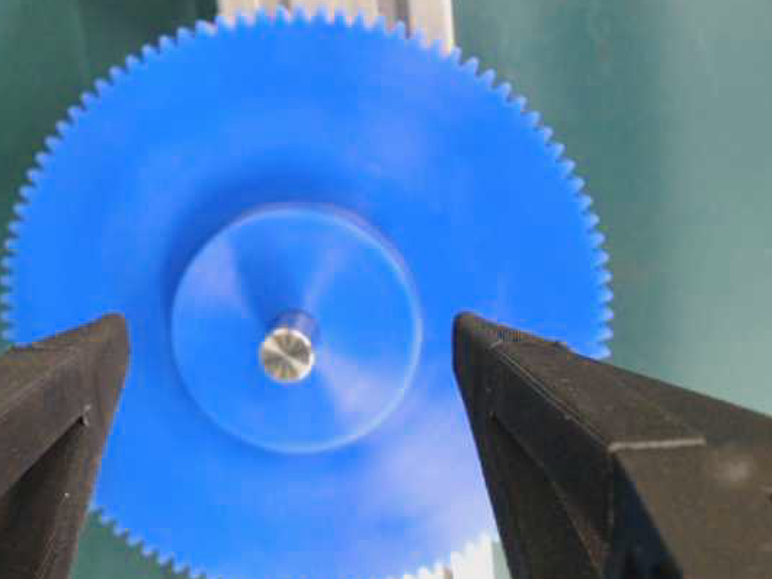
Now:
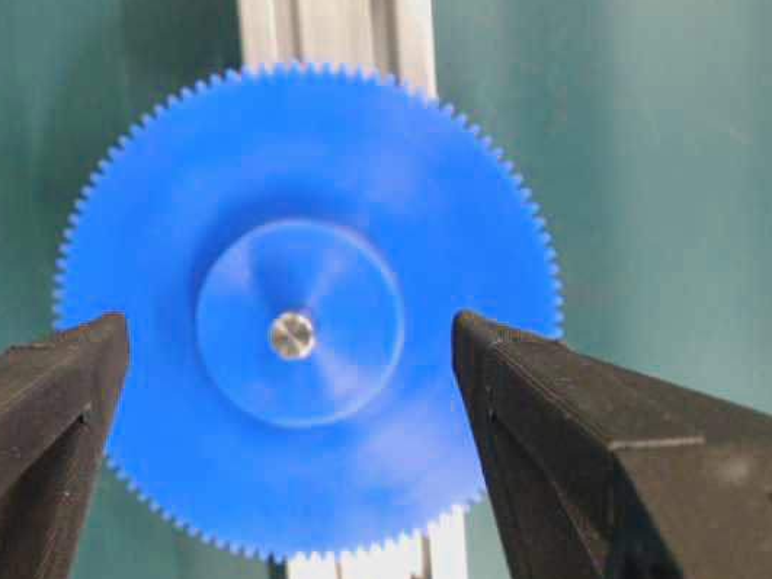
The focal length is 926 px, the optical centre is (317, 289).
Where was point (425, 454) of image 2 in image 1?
[449, 479]
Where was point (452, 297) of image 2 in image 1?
[479, 297]
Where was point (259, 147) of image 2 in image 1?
[240, 117]
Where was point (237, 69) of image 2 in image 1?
[213, 18]
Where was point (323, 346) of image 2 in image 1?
[325, 361]
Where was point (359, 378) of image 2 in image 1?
[369, 398]
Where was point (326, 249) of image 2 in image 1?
[325, 240]
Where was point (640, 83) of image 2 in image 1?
[697, 23]
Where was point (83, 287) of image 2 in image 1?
[34, 292]
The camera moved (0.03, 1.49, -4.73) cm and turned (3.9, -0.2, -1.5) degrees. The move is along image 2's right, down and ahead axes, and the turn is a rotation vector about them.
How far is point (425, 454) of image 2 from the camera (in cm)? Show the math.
Match in image 1: (449, 479)
Lens distortion: small
With the camera's turn undone = (449, 479) rotated by (-3.9, 0.2, 1.5) degrees = (449, 549)
Parallax in y = 549 − 454 = 95 px
Pixels from centre = 549 − 289 = 260 px
Depth = (focal length × move down − pixels from centre × move ahead) / parallax = (926 × 1.49 − 260 × (-4.73)) / 95 = (1379.74 − (-1229.8)) / 95 = 2609.54 / 95 = 27.5 cm
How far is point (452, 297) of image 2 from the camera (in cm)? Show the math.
Match in image 1: (479, 297)
Lens distortion: small
With the camera's turn undone = (479, 297) rotated by (-3.9, 0.2, 1.5) degrees = (482, 364)
Parallax in y = 364 − 297 = 67 px
Pixels from centre = 364 − 289 = 75 px
Depth = (focal length × move down − pixels from centre × move ahead) / parallax = (926 × 1.49 − 75 × (-4.73)) / 67 = (1379.74 − (-354.75)) / 67 = 1734.49 / 67 = 25.9 cm
